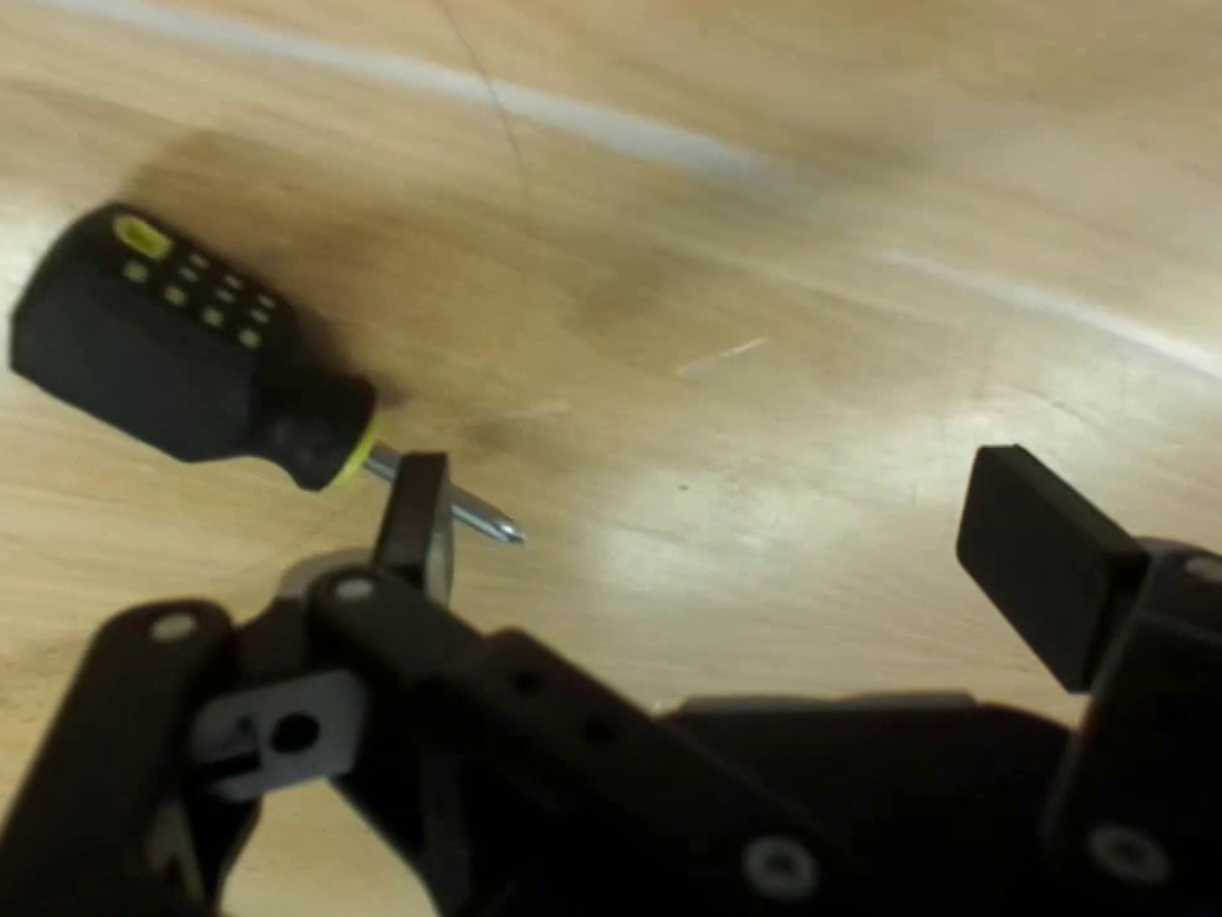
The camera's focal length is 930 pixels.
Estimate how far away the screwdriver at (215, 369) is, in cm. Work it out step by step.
True span ≈ 3.3 cm
Opposite edges: (171, 455), (260, 283)
Span in pixels = sqrt((260 - 171)^2 + (455 - 283)^2) = 194 px
Distance from the camera = focal length * true span / span in pixels = 930 * 3.3 / 194 = 15.8 cm
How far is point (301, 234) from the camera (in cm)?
17.2
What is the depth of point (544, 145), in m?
0.166
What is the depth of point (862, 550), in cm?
22.7
